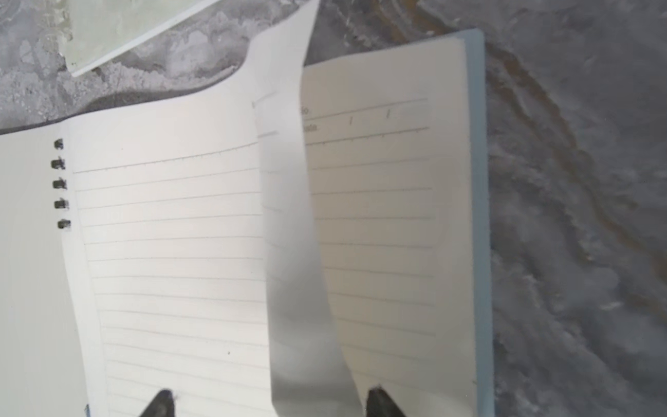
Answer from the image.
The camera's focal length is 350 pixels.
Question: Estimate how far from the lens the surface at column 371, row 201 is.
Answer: 0.123 m

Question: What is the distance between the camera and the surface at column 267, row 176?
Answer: 0.133 m

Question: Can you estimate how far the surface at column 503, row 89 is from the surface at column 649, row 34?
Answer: 0.032 m

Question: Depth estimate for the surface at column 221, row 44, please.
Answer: 0.138 m

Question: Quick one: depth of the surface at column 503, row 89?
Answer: 0.113 m

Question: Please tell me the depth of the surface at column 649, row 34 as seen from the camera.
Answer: 0.104 m

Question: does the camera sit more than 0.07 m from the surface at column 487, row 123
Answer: Yes

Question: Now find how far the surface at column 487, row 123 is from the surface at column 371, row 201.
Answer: 0.041 m

